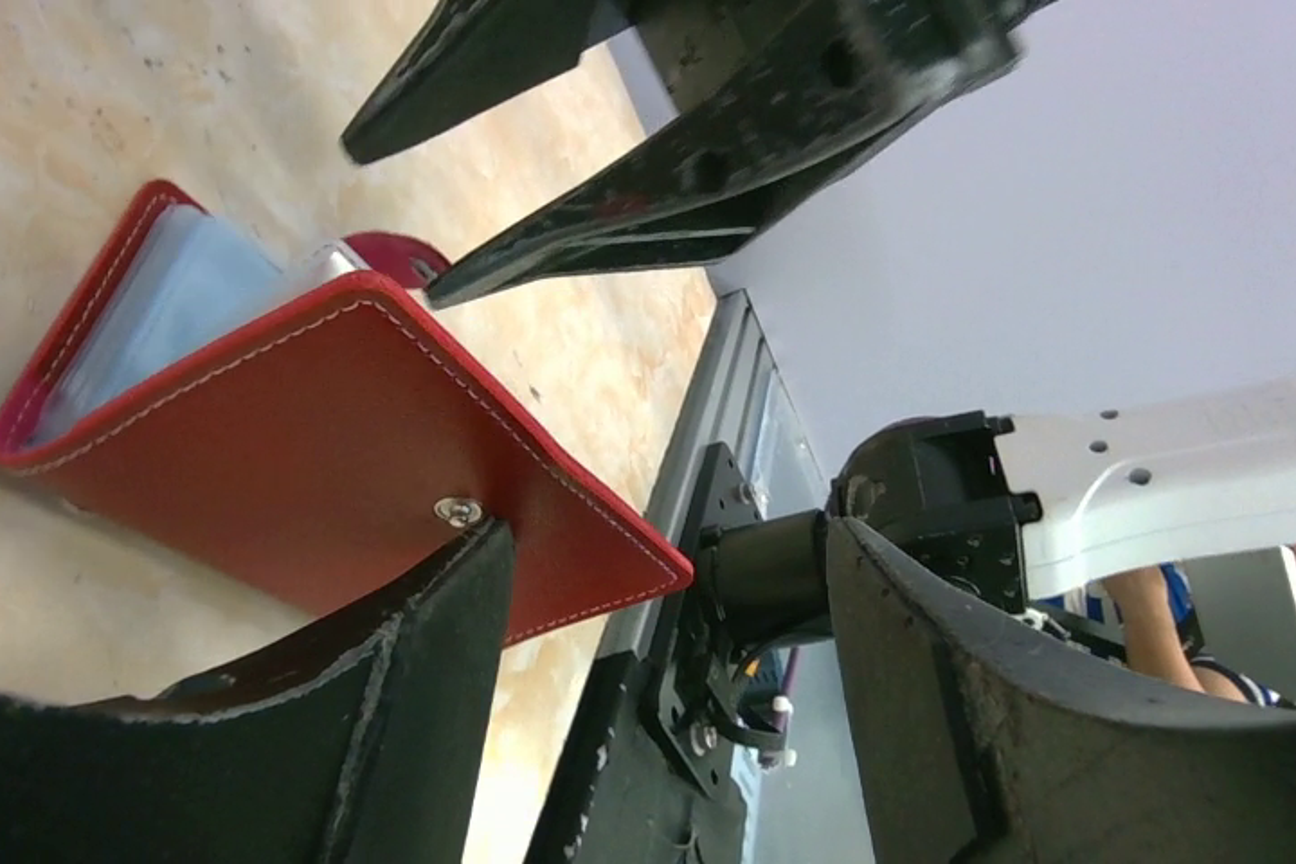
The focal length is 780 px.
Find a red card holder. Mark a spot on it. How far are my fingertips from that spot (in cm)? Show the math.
Where the fingertips would meet: pixel (665, 533), depth ~ 14.9 cm
Red card holder: pixel (279, 458), depth ~ 12.6 cm
Ahead = object depth - fingertip depth = 12.6 - 14.9 = -2.3 cm
Right of the fingertips ~ -6.3 cm
Down from the fingertips ~ -1.5 cm
Distance = sqrt(ahead**2 + right**2 + down**2) = sqrt((-2.3)**2 + (-6.3)**2 + (-1.5)**2) = 6.9 cm
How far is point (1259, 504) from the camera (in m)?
0.286
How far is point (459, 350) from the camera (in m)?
0.113
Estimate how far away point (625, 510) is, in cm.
14.4
